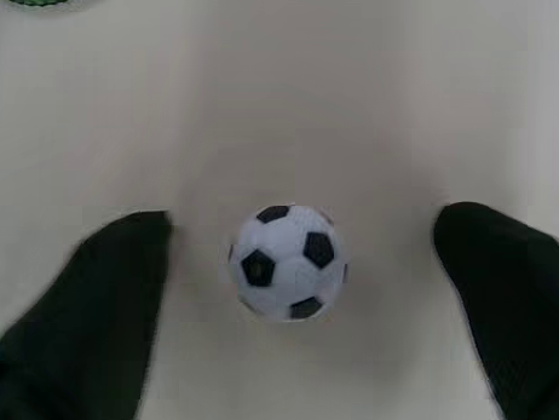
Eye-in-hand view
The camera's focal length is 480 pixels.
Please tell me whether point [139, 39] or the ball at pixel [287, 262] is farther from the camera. Point [139, 39]
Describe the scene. A small soccer ball rests on a plain, pale surface between two dark gripper fingers. Part of a green object shows at the top left corner.
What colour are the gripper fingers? Black
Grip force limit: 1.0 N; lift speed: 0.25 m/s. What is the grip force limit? 1.0 N
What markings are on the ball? It has dark, roughly pentagon-shaped patches on a light background.
